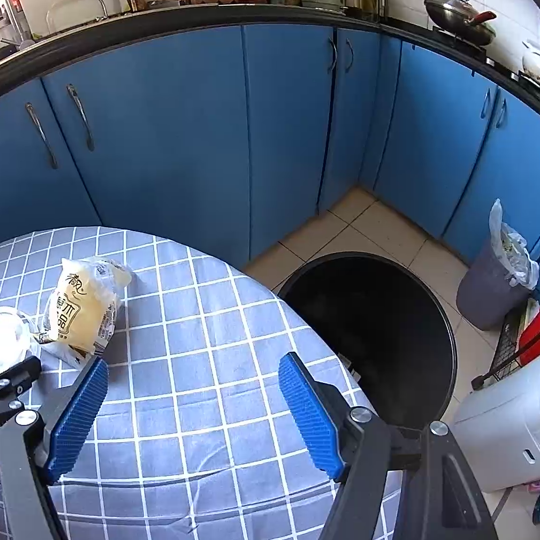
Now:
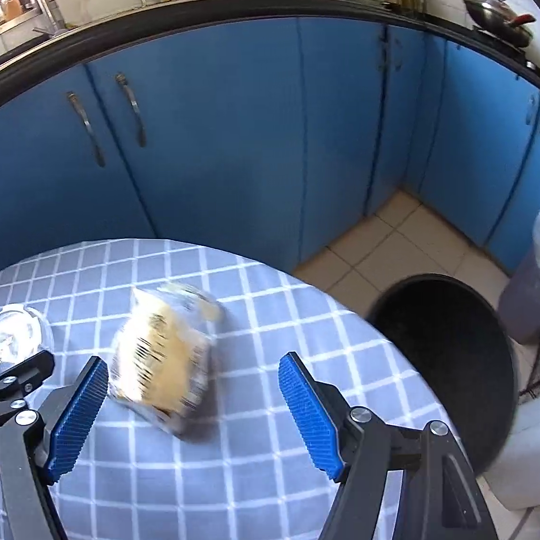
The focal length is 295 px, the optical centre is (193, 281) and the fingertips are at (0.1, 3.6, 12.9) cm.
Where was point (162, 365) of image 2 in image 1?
[77, 313]
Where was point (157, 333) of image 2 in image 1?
[73, 289]
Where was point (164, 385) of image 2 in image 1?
[78, 330]
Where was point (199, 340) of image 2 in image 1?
[112, 300]
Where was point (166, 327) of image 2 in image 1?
[82, 285]
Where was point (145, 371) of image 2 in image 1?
[61, 314]
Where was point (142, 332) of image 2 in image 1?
[62, 287]
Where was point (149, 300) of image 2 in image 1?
[70, 265]
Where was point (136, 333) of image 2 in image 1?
[58, 290]
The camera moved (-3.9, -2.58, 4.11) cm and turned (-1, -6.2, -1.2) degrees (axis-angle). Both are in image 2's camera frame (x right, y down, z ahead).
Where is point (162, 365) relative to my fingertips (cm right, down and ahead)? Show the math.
Same point in image 1: (77, 313)
Lens distortion: small
Corrected for the turn = (77, 313) rotated by (1, 6.2, 1.2) degrees = (112, 305)
Shift in y = 305 − 365 = -60 px
Pixels from centre = 305 − 281 = 24 px
Depth = (focal length × move down − pixels from centre × move ahead) / shift = (295 × (-2.58) − 24 × 4.11) / (-60) = (-761.1 − 98.64) / (-60) = -859.74 / (-60) = 14.3 cm
Right of the camera = (x − centre x) × depth / focal length = (162 − 193) × 14.3 / 295 = -1.5 cm
Down from the camera = (y − centre y) × depth / focal length = (365 − 281) × 14.3 / 295 = 4.1 cm
Offset = (right, down, depth) − fingertips = (-1.5, 4.1, 14.3) − (0.1, 3.6, 12.9) = (-1.6, 0.5, 1.4) cm
Would closing now pinch that exact spot? maybe
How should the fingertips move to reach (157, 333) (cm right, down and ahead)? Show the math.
Same point in image 1: (73, 289)
Lens distortion: small
Corrected for the turn = (73, 289) rotated by (1, 6.2, 1.2) degrees = (109, 282)
Shift in y = 282 − 333 = -51 px
Pixels from centre = 282 − 281 = 1 px
Depth = (focal length × move down − pixels from centre × move ahead) / shift = (295 × (-2.58) − 1 × 4.11) / (-51) = (-761.1 − 4.11) / (-51) = -765.21 / (-51) = 15.0 cm
Right of the camera = (x − centre x) × depth / focal length = (157 − 193) × 15.0 / 295 = -1.8 cm
Down from the camera = (y − centre y) × depth / focal length = (333 − 281) × 15.0 / 295 = 2.6 cm
Offset = (right, down, depth) − fingertips = (-1.8, 2.6, 15.0) − (0.1, 3.6, 12.9) = (-1.9, -1.0, 2.1) cm
Would closing now pinch that exact spot? no
